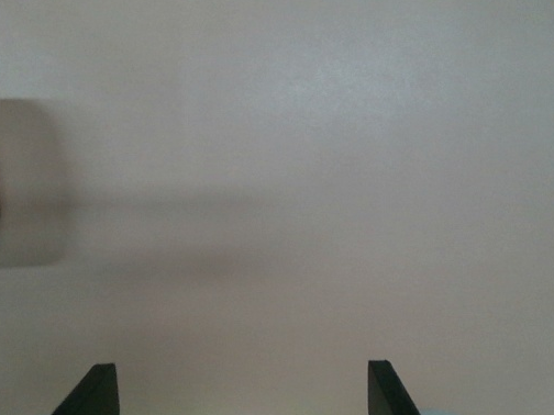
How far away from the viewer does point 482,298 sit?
68.0cm

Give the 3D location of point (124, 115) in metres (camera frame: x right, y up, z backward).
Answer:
(-0.225, 0.136, -0.627)

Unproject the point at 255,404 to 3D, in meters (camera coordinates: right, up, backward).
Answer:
(-0.036, -0.334, -0.711)

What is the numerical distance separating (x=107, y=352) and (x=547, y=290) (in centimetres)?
72.3

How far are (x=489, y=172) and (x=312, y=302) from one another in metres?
0.34

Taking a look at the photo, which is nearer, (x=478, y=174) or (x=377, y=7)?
(x=377, y=7)

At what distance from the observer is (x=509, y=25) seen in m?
0.61

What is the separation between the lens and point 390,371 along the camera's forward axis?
0.14 m

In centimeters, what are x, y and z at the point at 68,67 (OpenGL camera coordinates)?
(-30.3, 20.4, -61.3)

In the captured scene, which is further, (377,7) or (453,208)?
(453,208)

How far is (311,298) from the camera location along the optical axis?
2.225 ft

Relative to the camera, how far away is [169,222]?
0.66 meters

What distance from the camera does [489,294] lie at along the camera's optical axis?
67.9 centimetres

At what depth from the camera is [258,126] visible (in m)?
0.63

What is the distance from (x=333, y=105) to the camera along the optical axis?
2.053 ft

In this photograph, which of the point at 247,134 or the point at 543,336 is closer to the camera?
the point at 247,134

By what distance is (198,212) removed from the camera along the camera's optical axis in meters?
0.65

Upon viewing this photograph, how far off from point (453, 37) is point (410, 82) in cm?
8.5

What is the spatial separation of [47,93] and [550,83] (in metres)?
0.73

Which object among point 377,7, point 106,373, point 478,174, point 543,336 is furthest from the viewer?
point 543,336

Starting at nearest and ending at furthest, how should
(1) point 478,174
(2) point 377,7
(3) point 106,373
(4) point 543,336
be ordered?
(3) point 106,373, (2) point 377,7, (1) point 478,174, (4) point 543,336

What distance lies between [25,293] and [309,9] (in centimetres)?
62.0

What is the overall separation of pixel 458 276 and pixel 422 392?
0.21 meters
